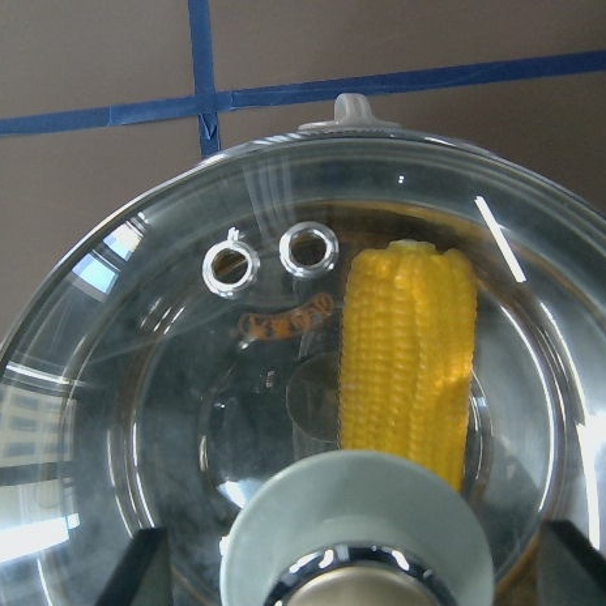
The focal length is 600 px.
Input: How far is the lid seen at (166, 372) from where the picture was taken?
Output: About 25.0cm.
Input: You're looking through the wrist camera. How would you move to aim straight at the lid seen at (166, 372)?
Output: 7.0cm left and 2.6cm up.
